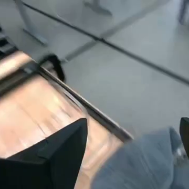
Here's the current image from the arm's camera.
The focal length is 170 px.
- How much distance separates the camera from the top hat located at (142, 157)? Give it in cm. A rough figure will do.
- 23 centimetres
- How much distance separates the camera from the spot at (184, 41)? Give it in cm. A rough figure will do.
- 198 centimetres
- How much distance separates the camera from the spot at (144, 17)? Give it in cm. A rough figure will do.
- 250 centimetres
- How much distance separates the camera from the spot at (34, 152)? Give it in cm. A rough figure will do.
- 7 centimetres
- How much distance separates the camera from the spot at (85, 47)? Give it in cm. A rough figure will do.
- 218 centimetres
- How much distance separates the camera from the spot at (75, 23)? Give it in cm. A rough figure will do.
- 266 centimetres
